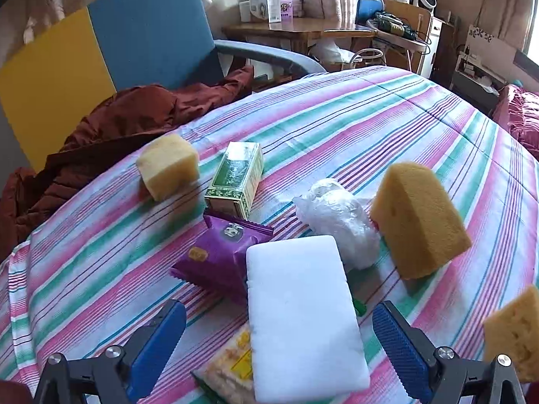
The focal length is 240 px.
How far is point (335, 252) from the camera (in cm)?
14.2
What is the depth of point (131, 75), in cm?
51.3
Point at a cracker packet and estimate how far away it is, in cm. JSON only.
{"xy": [230, 380], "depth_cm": 11.7}
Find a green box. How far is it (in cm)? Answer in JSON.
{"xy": [236, 179], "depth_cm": 18.7}
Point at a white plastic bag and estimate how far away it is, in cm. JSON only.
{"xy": [338, 218], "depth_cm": 15.8}
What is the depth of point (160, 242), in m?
0.191
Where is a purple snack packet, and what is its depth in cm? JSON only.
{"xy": [218, 257], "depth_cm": 15.1}
